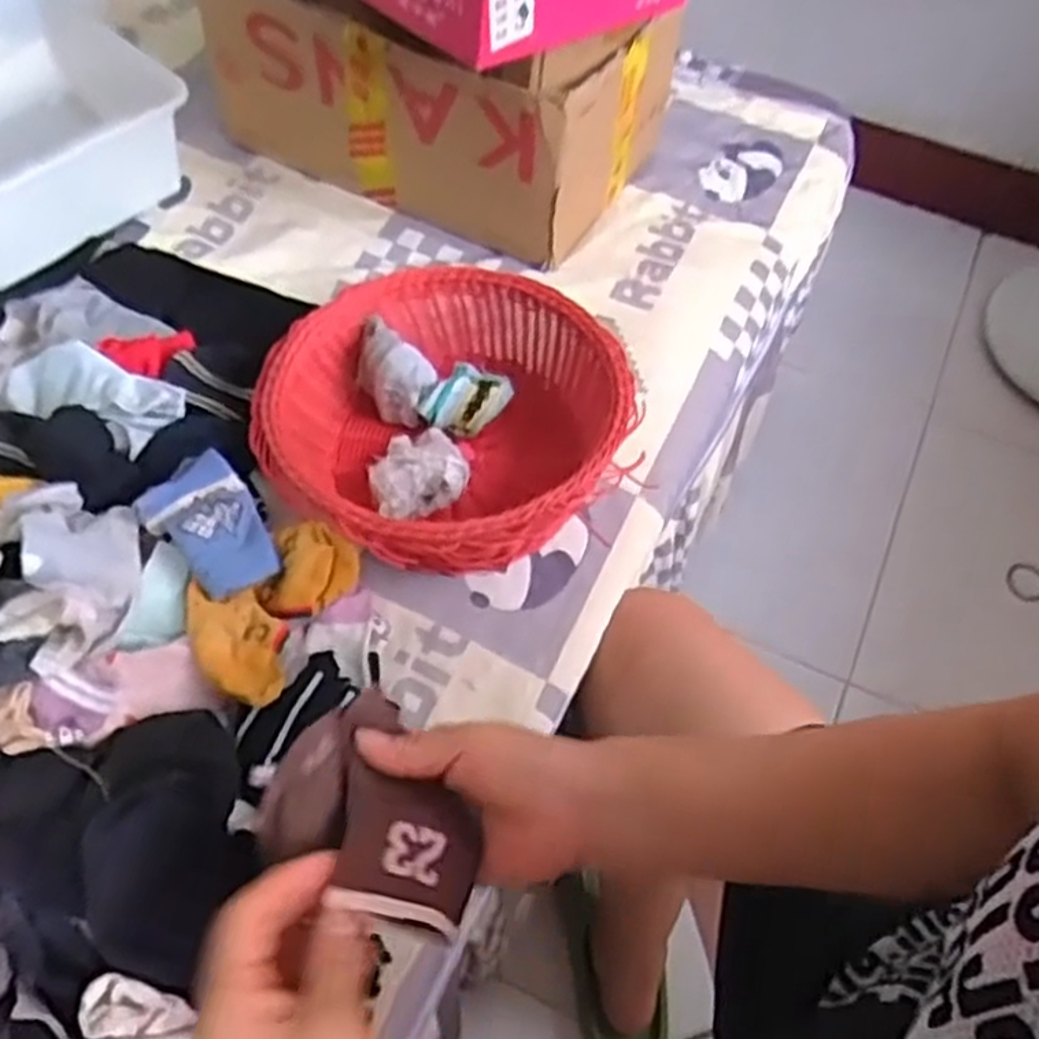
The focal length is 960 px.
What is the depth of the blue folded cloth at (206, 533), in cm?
65.6
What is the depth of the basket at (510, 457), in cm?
78.1
